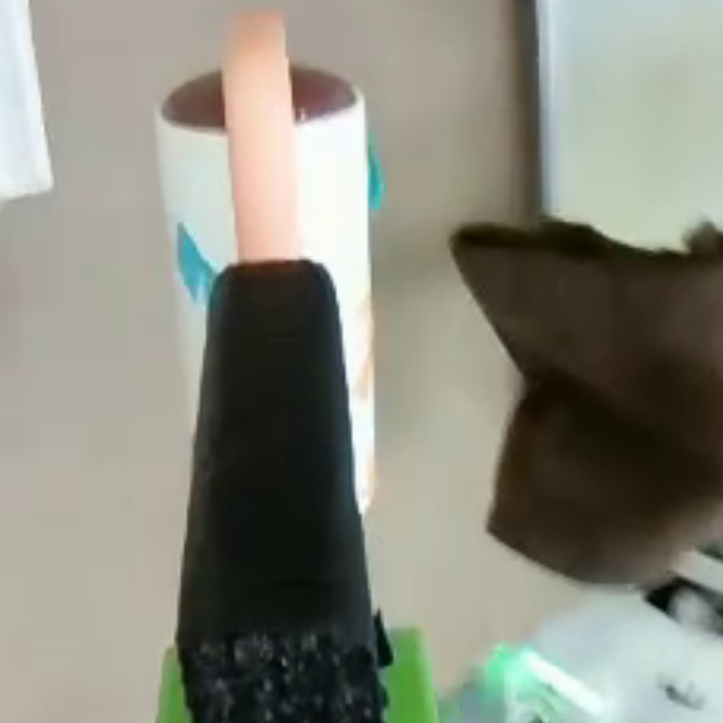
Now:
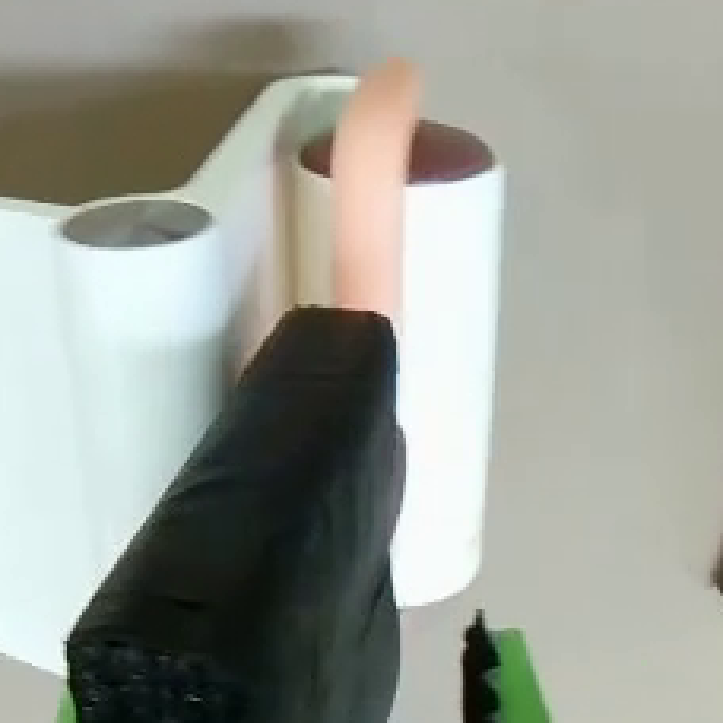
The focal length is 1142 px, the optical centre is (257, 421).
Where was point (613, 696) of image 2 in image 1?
hidden
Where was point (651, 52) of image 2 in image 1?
out of view
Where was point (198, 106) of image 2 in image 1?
out of view
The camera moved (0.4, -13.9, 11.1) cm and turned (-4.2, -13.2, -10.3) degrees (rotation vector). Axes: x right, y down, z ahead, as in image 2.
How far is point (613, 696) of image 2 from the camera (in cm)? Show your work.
In image 1: hidden, so can't triangulate
Depth by eye: about 41.2 cm
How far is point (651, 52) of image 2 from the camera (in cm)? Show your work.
In image 1: out of view, so can't triangulate
Depth by eye: about 29.2 cm
